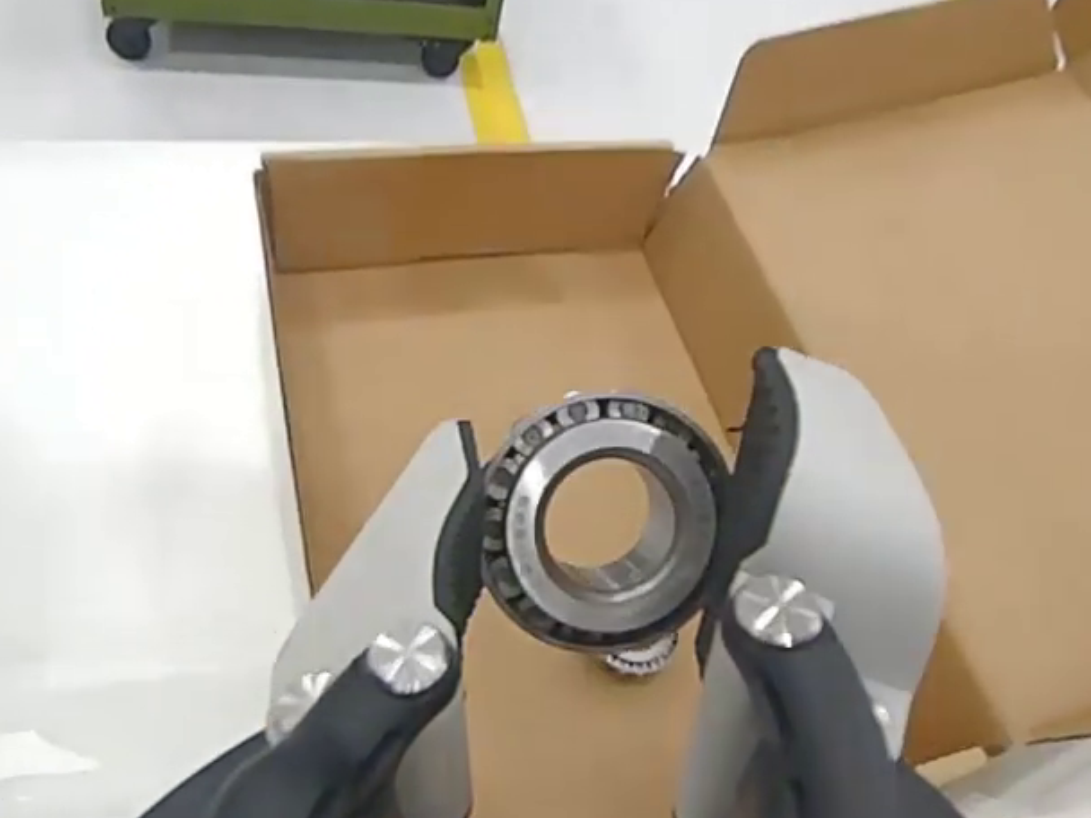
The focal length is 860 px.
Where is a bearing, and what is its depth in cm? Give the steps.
Pixel: (610, 436)
Edges: (605, 397), (605, 657)
Size in the image = 657 − 397 = 260 px
Physical size ≈ 3.8 cm
Depth = focal length × physical size ÷ size in the image = 860 × 3.8 ÷ 260 = 12.6 cm
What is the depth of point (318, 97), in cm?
146.5
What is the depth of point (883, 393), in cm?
35.4
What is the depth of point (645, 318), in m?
0.450
